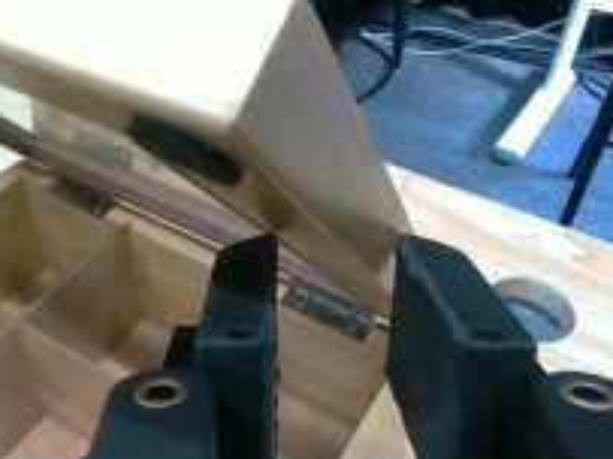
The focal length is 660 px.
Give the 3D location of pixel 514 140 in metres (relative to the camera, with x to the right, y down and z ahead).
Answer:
(0.479, -0.204, 1.554)

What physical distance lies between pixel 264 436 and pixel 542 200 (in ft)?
4.79

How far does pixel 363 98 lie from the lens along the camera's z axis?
1737 millimetres

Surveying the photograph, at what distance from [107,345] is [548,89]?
1.63m

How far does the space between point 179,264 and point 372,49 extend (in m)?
1.75

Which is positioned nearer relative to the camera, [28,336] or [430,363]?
[430,363]

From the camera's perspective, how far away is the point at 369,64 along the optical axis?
1873mm

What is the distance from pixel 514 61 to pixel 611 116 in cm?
91.1

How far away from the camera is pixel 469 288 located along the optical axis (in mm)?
88

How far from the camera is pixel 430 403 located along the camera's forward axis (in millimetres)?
85

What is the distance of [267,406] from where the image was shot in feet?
0.25

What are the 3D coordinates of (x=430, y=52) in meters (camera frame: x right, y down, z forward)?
(0.353, -0.507, 1.939)

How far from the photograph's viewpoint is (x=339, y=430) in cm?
30.0

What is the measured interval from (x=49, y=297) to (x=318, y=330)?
11.2 centimetres

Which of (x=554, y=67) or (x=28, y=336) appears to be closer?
(x=28, y=336)

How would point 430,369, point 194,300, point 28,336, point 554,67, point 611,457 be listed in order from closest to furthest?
point 611,457 → point 430,369 → point 28,336 → point 194,300 → point 554,67

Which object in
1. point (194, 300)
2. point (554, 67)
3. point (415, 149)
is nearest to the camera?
point (194, 300)

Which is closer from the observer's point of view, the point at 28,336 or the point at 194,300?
the point at 28,336

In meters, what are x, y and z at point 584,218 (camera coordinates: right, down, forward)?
(0.573, -0.020, 1.392)

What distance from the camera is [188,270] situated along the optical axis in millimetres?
291

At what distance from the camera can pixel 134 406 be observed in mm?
67

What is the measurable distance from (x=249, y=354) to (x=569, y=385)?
0.116ft

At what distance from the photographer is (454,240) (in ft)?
1.38
